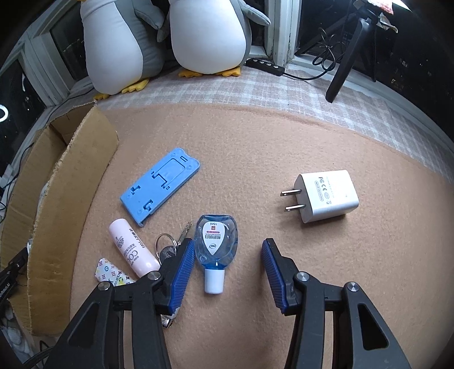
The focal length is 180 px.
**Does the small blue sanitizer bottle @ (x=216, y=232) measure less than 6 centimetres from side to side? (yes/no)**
yes

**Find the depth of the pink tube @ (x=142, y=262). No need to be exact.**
11 centimetres

